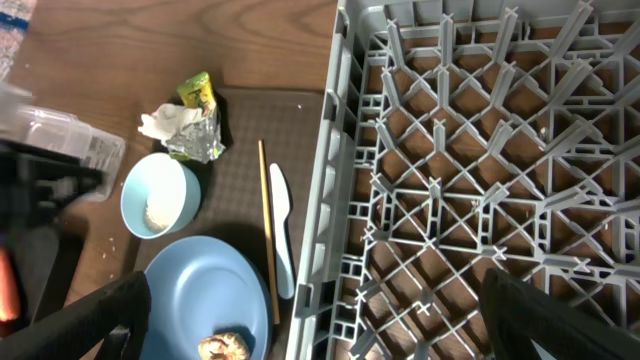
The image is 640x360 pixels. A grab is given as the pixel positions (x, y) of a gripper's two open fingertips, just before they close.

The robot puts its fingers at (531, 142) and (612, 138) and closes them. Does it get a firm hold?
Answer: Yes

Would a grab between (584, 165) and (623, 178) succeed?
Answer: No

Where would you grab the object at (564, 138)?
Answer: [[553, 130], [586, 146]]

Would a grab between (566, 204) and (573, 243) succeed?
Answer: No

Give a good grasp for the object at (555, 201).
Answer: [[566, 179], [573, 217]]

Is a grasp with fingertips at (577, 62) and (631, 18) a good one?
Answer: No

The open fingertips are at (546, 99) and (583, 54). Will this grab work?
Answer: Yes

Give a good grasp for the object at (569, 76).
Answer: [[546, 100], [597, 59]]

